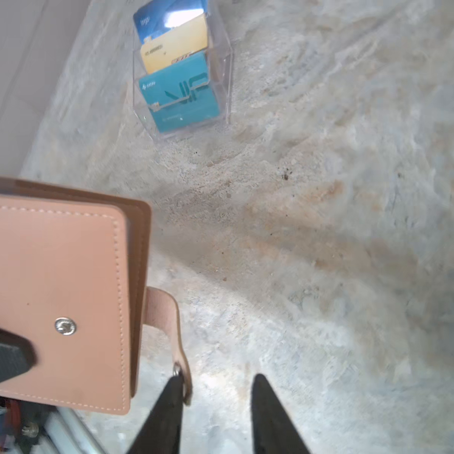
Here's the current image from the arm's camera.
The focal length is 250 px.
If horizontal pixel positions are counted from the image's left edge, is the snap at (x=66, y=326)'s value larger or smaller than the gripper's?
smaller
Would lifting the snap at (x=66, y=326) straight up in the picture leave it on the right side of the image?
no
